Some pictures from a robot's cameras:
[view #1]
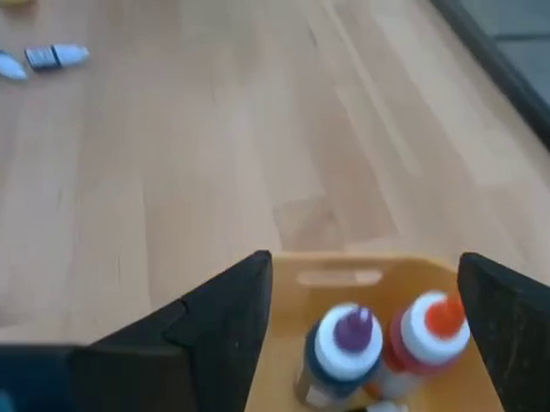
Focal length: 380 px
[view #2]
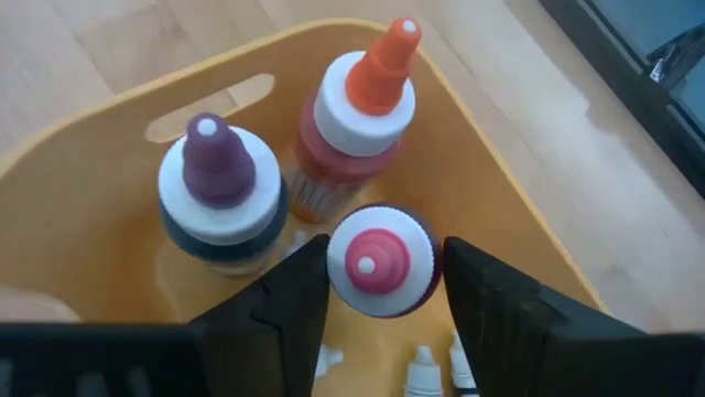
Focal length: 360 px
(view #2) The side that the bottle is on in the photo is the left.
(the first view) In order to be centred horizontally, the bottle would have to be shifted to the left.
